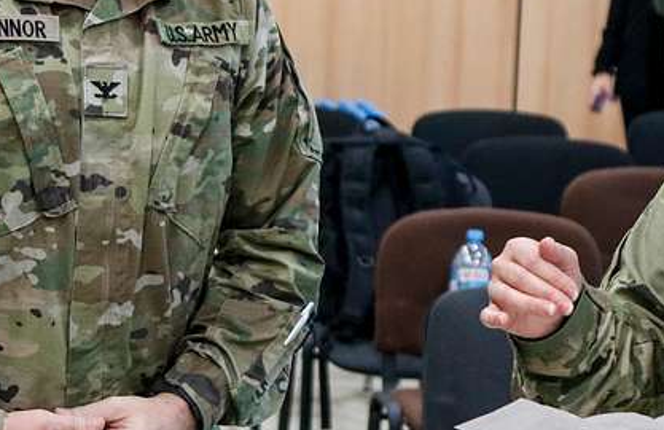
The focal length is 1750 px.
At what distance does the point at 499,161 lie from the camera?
6005 millimetres

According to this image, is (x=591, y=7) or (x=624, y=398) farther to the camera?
(x=591, y=7)

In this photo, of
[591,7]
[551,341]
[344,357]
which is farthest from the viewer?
[591,7]

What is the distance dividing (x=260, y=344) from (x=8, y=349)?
1.08ft

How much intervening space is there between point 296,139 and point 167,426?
1.38 feet

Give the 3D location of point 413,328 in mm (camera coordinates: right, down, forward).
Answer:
(205, 287, 4482)

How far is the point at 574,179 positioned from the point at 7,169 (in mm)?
3857

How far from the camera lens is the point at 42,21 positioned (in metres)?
2.08

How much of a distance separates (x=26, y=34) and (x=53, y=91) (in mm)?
76

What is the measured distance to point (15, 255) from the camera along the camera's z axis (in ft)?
6.79

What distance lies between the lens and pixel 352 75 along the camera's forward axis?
8445 millimetres

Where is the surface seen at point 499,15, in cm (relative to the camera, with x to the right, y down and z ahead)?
(81, -97, 851)

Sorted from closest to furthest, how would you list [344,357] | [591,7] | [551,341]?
[551,341]
[344,357]
[591,7]

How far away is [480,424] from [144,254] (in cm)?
55

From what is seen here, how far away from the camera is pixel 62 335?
2102mm

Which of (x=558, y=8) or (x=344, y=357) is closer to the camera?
(x=344, y=357)

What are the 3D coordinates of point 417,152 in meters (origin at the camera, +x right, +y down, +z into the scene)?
(0.25, -0.19, 5.17)

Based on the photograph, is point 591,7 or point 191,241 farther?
point 591,7

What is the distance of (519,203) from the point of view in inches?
236

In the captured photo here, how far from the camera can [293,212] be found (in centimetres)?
229

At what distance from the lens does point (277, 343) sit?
2.26 meters

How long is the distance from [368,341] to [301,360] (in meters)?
0.43

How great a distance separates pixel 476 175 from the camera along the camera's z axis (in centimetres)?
600
